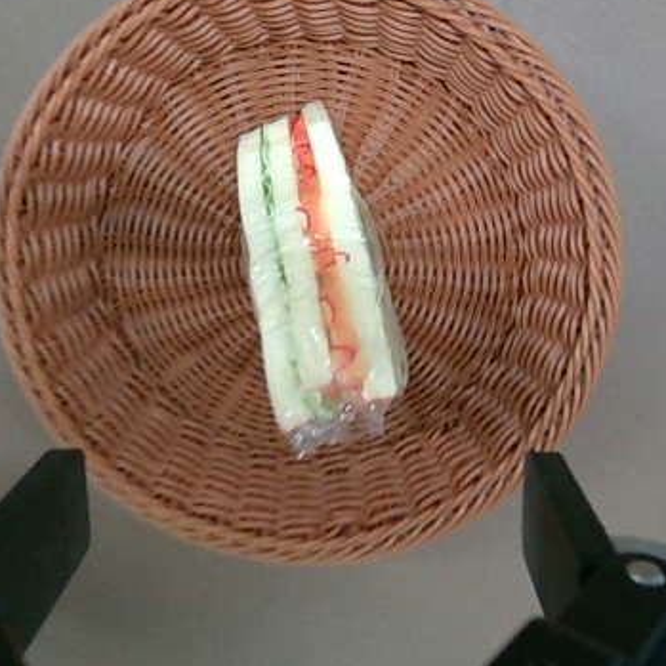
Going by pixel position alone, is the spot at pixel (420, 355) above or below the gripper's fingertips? above
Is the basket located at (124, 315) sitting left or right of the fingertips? left
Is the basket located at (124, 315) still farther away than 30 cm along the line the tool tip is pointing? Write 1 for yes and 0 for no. 0
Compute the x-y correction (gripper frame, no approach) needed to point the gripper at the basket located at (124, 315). left by 11.4 cm and down by 3.3 cm
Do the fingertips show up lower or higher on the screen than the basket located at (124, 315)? lower
